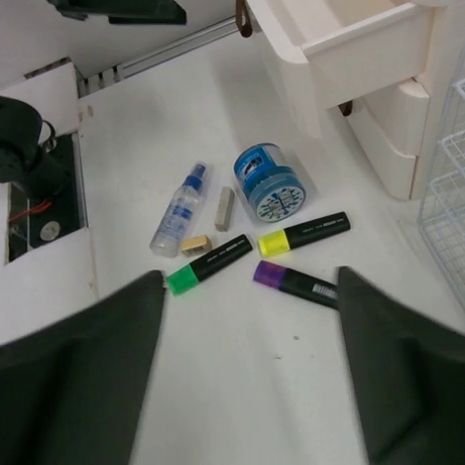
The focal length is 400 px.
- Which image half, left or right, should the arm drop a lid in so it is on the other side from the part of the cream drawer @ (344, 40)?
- left
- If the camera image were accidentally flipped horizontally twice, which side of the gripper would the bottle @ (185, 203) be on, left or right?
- left
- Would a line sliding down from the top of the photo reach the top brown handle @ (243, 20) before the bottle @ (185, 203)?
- yes
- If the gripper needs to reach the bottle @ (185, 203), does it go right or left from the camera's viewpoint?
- left
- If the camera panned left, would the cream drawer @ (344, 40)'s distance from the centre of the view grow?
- yes
